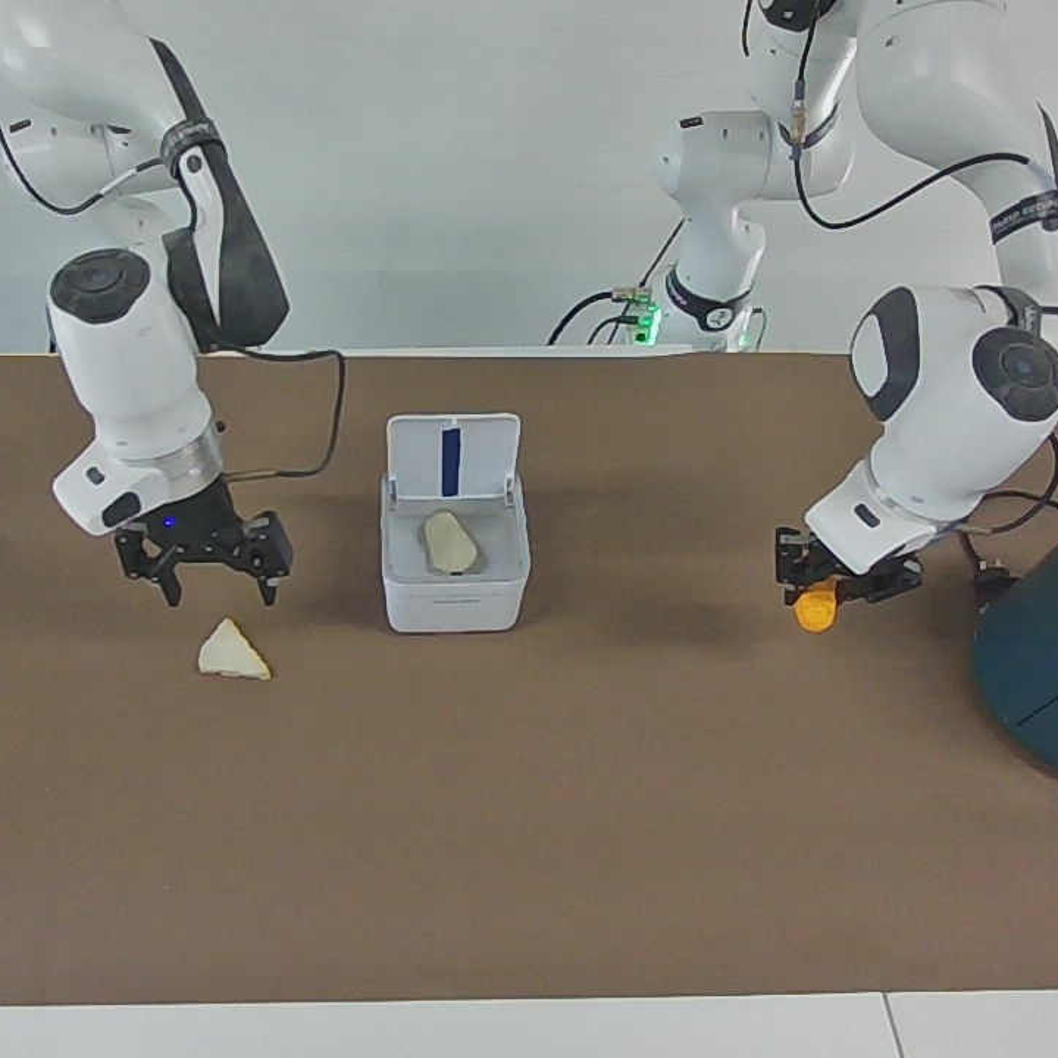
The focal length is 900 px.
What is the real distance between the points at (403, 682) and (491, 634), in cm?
11.3
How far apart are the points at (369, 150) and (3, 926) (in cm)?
140.4
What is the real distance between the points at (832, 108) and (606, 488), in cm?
51.4
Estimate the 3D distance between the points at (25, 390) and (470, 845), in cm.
82.3
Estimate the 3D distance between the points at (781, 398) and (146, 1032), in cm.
102.6
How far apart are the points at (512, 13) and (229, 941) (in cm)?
143.1
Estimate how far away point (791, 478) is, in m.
1.125
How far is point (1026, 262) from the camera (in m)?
0.720
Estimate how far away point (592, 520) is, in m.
1.085
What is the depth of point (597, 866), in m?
0.849
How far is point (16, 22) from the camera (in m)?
0.684
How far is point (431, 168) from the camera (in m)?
1.718
